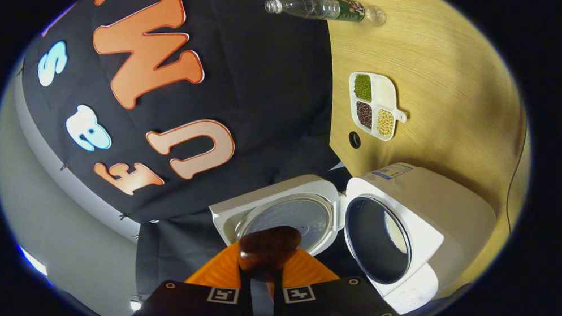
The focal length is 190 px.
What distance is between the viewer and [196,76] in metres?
0.450

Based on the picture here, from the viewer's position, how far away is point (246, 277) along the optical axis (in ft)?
0.271

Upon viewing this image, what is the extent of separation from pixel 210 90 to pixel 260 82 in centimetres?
16.8

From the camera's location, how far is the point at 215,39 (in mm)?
388

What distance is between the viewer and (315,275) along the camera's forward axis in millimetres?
84

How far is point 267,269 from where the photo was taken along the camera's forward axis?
0.085 m

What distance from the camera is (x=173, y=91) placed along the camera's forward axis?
46.2 centimetres

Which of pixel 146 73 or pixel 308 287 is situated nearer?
pixel 308 287

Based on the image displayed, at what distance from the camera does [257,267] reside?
8.5 centimetres

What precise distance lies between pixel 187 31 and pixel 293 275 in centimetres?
59.6

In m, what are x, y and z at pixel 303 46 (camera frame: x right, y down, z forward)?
(0.090, -0.418, 0.496)

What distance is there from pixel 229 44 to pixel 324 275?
586 mm

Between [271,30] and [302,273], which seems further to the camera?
[271,30]

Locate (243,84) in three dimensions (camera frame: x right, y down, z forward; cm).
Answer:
(-11.4, -27.1, 53.9)

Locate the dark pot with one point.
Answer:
(376, 238)

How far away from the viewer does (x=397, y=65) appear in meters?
0.278

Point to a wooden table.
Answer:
[427, 64]

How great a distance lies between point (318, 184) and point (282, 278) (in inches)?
9.61

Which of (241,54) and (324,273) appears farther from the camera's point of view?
(241,54)
